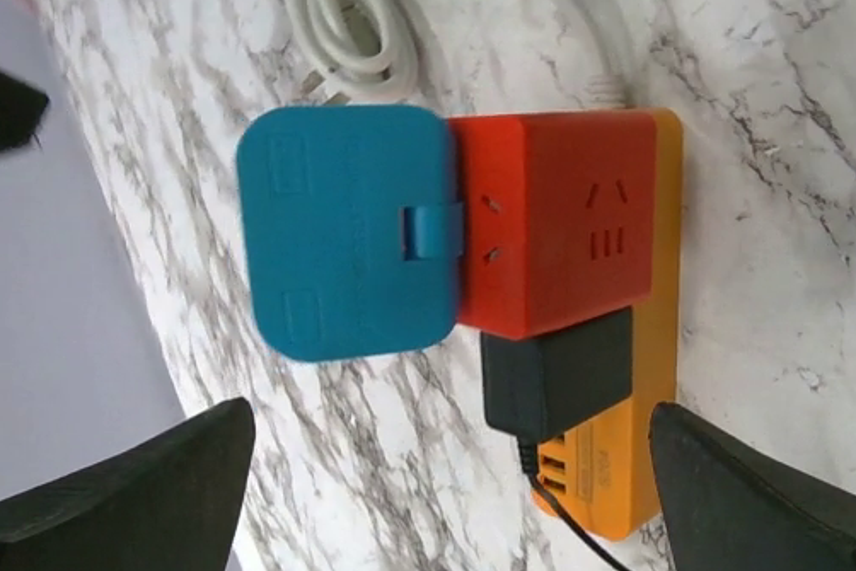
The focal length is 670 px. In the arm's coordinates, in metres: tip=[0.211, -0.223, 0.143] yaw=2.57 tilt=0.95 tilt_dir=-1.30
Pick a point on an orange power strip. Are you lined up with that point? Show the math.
Orange power strip: at (599, 469)
Where the gripper would land, going straight down: (729, 312)
Error right in the image ≈ -0.029 m
Error up in the image ≈ -0.060 m
Image right, in the arm's axes = (cos(yaw), sin(yaw)) = (cos(2.57), sin(2.57)) = (-0.841, 0.541)
Image up, in the arm's axes = (-sin(yaw), cos(yaw)) = (-0.541, -0.841)
Move = error right · image right + error up · image up = -0.029 · (-0.841, 0.541) + (-0.060) · (-0.541, -0.841) = (0.057, 0.035) m
Target = tip + move = (0.211, -0.223) + (0.057, 0.035) = (0.268, -0.188) m
Length of the move = √(0.057² + 0.035²) = 0.067 m
Lined up (within 0.02 m)? 0.067 ≥ 0.02, so no
